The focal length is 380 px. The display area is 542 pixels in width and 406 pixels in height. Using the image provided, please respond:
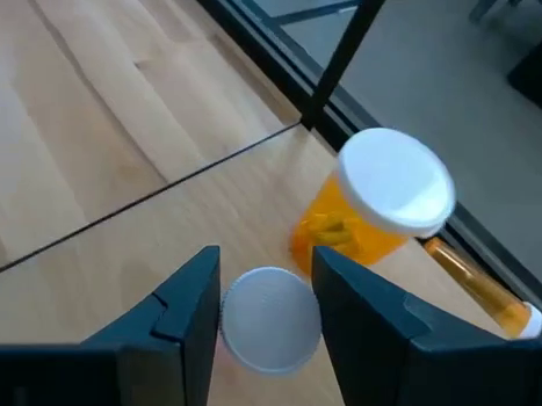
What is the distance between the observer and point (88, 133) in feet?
0.805

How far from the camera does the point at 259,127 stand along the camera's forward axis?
0.297 metres

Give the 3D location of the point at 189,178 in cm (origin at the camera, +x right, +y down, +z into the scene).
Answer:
(-5.5, -1.7, 25.1)

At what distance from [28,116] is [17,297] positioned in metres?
0.125

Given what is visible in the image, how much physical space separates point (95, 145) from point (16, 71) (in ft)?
0.283

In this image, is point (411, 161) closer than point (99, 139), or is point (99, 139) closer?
point (411, 161)

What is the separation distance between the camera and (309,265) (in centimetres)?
21.9

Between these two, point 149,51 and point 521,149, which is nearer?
point 149,51

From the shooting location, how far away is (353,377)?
0.083 m

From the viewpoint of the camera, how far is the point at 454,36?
2310 millimetres

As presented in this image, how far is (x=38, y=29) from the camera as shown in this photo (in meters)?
0.283

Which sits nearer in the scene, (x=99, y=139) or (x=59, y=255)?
(x=59, y=255)

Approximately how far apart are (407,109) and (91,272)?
5.933 feet

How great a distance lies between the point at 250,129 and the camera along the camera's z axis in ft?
0.960

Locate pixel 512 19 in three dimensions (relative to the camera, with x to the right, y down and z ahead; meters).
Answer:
(1.603, -1.227, 2.648)

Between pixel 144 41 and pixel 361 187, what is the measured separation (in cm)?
25.7

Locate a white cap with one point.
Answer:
[269,318]

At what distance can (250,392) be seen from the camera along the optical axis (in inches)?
7.40
